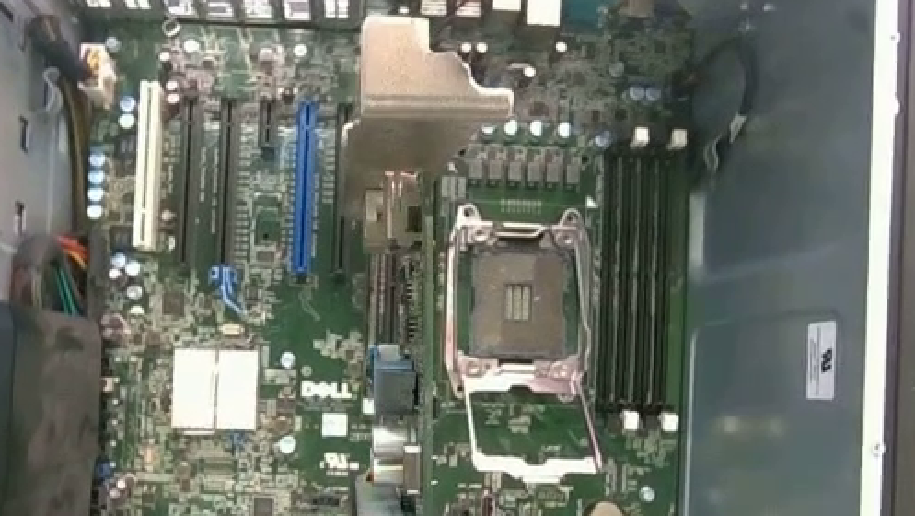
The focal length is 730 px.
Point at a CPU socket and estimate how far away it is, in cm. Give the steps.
Position in the image: (518, 275)
Endpoints: (443, 346), (590, 339)
Size in pixels = √((590 − 443)² + (346 − 339)²) = 147 px
Physical size ≈ 7.8 cm
Distance = focal length × physical size / size in pixels = 730 × 7.8 / 147 = 38.7 cm
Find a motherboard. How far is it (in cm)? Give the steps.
Position in the image: (264, 310)
Endpoints: (106, 274), (682, 287)
Size in pixels = √((682 − 106)² + (287 − 274)²) = 576 px
Physical size ≈ 30.4 cm
Distance = focal length × physical size / size in pixels = 730 × 30.4 / 576 = 38.5 cm
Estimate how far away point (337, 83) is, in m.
0.387
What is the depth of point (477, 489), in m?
0.385
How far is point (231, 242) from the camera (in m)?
0.383
